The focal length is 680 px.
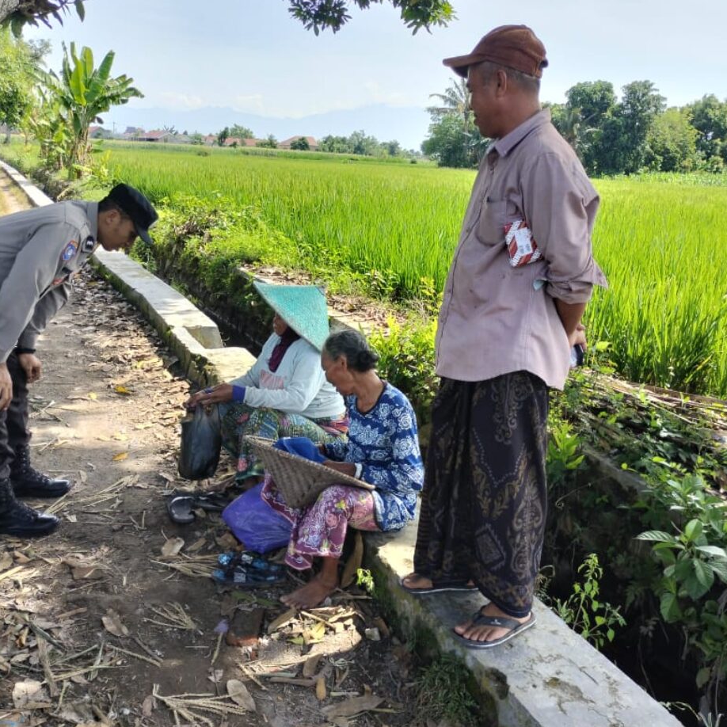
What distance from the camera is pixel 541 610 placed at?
6.84 ft

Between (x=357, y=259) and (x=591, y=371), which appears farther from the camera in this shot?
(x=357, y=259)

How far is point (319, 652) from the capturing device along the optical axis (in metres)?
2.25

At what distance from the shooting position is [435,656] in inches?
82.1

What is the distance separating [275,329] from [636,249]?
319 centimetres

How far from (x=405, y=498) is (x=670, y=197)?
11570mm

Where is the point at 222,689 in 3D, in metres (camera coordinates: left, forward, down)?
(0.42, 2.07, 0.97)

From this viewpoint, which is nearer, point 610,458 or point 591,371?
point 610,458

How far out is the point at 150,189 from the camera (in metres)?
12.6

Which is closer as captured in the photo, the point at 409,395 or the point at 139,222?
the point at 139,222

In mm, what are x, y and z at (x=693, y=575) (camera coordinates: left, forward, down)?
(-973, 2003, 624)

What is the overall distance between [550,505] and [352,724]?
4.28 feet

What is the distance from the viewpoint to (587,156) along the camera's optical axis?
4312 cm

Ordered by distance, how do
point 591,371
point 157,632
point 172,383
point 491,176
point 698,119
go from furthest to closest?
point 698,119
point 172,383
point 591,371
point 157,632
point 491,176

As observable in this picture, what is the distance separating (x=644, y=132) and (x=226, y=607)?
45757 mm

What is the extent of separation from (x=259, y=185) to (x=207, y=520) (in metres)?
9.53

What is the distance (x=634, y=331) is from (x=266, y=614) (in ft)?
7.33

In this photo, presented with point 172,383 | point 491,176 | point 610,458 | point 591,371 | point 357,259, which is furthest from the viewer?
point 357,259

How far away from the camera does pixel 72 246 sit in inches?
96.5

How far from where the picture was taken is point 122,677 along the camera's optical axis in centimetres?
207

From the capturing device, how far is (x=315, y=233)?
681cm

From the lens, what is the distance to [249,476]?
9.89 ft

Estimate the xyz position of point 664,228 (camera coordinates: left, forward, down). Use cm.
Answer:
(-280, 626, -126)
